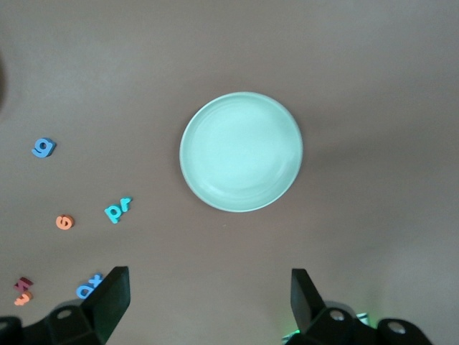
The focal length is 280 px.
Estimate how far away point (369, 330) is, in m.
0.10
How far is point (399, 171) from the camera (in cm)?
50.7
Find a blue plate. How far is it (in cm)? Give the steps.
Position in the image: (241, 145)
Edge pixels: (180, 152), (302, 152)
Span in the image = 302 - 180 = 122 px
Actual span ~ 19.8 cm
Depth = focal length * actual span / span in the image = 280 * 19.8 / 122 = 45.4 cm
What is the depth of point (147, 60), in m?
0.42
